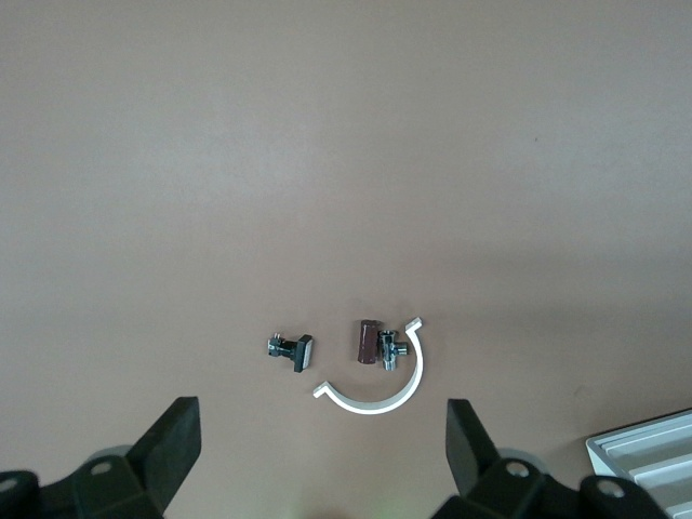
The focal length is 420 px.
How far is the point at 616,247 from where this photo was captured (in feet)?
1.975

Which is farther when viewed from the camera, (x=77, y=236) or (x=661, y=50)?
(x=77, y=236)

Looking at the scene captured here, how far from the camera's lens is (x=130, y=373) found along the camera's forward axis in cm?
66.9

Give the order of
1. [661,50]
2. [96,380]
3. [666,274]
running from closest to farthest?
1. [661,50]
2. [666,274]
3. [96,380]

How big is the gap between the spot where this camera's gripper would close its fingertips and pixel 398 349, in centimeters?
46.9

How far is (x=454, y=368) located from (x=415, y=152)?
0.327 m

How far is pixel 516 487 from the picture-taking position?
3.87 inches

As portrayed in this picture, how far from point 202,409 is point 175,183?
358 mm

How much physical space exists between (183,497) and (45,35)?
74.4 cm

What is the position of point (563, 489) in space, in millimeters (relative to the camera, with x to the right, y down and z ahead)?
(55, 57, 106)

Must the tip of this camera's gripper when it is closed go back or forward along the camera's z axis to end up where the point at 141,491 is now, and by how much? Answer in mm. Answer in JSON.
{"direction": "back", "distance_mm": 64}

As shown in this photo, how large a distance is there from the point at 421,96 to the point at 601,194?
0.956 feet

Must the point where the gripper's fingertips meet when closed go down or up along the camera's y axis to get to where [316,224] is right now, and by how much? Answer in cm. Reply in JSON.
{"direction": "up", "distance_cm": 12.1}

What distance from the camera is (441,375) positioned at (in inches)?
25.34

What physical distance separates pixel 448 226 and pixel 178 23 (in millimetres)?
478

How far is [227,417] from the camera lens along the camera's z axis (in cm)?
67.1

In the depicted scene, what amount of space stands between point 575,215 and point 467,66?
0.261 m

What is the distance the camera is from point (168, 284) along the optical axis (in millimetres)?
643

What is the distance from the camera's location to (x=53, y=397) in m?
0.682

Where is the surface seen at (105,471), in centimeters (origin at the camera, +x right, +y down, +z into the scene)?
(-6.2, 5.3, 10.6)

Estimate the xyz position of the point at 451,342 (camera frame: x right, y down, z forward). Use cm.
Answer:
(15.5, 11.8, 63.5)

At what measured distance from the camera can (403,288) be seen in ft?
2.053

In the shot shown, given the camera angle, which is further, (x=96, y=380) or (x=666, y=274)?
(x=96, y=380)

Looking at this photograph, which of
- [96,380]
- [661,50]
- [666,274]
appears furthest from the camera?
[96,380]

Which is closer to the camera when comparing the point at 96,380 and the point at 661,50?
the point at 661,50

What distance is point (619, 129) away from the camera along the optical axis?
0.577 meters

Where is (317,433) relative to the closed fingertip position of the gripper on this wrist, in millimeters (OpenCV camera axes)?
(-41, 208, 503)
